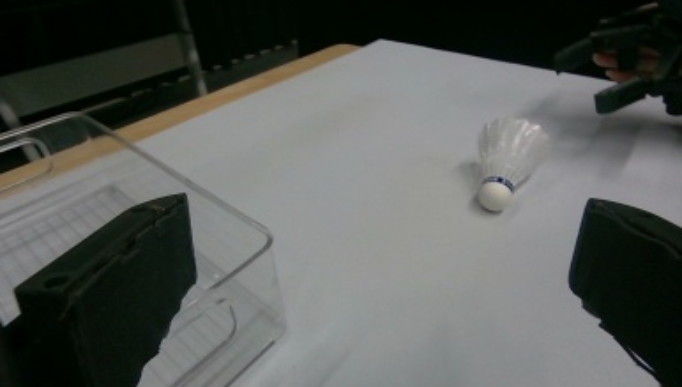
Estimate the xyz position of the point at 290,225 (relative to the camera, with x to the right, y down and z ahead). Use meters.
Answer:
(-0.041, 0.026, 0.318)

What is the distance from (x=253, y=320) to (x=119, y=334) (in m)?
0.144

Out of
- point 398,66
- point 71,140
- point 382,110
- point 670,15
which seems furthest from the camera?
point 398,66

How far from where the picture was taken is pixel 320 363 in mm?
220

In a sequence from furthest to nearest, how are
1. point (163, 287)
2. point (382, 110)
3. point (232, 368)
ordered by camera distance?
point (382, 110), point (232, 368), point (163, 287)

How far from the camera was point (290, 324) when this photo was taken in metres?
0.242

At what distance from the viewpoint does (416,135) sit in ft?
1.419

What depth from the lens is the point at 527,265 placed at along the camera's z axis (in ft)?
0.895

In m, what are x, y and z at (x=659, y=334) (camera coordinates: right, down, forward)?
(0.057, 0.025, 0.067)

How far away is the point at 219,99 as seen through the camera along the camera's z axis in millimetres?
568

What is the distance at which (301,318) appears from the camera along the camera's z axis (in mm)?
245

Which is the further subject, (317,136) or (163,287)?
(317,136)

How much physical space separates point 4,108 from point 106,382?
1775mm

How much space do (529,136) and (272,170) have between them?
23.9 cm

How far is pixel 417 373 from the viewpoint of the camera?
213mm

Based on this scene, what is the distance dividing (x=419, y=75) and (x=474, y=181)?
28.0cm

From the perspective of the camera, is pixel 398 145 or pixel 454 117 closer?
pixel 398 145

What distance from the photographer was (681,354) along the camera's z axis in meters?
0.063

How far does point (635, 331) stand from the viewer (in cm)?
7.1

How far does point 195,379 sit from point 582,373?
208 millimetres

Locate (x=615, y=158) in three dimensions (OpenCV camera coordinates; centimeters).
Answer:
(27.7, -3.6, 38.0)

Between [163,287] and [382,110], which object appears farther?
[382,110]

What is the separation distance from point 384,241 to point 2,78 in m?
1.651
